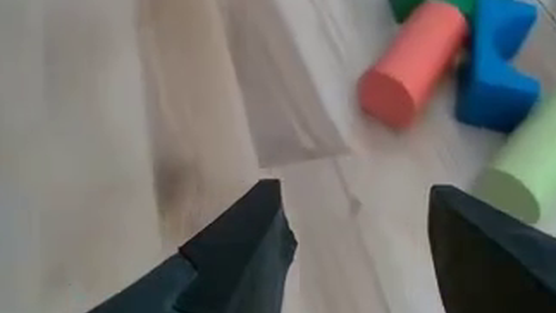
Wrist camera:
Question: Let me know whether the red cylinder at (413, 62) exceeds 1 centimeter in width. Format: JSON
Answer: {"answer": true}

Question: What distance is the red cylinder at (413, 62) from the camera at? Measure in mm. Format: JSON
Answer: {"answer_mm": 246}

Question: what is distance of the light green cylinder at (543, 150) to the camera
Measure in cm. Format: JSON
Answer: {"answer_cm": 22.4}

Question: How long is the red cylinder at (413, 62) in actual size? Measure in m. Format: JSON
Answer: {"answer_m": 0.067}

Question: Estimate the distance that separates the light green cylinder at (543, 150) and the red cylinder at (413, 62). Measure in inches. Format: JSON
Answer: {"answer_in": 2.5}

